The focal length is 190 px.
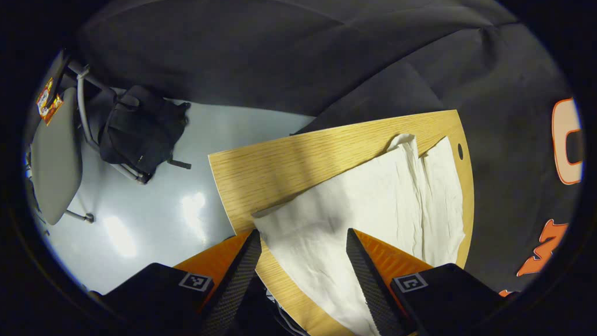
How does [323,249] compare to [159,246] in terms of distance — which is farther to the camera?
[159,246]

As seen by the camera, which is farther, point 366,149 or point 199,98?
point 199,98

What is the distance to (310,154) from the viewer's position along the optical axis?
0.186 meters

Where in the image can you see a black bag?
(141, 128)

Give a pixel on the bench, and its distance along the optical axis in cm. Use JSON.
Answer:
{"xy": [274, 169], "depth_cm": 16.9}

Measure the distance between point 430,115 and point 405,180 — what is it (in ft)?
0.780

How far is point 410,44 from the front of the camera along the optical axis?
35.8 cm

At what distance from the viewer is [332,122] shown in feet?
2.573

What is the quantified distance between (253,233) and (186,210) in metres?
0.811

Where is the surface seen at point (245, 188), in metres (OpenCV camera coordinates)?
(-0.046, 0.020, 0.155)

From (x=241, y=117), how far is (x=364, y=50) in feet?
2.147

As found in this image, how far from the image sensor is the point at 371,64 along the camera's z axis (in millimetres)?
491

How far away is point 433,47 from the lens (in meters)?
0.331

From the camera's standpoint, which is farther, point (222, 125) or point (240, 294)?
point (222, 125)

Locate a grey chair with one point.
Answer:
(56, 163)

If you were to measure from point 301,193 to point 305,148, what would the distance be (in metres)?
0.051

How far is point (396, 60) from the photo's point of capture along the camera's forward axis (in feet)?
1.461

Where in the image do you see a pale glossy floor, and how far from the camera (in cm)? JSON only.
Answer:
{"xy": [165, 210], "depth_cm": 71.4}

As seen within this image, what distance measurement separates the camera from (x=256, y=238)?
14.1 centimetres

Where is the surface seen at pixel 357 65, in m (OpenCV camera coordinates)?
(0.196, -0.387, 0.510)

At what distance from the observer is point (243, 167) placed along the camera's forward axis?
0.157 meters

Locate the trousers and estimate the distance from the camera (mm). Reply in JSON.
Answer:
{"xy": [362, 203], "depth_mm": 203}
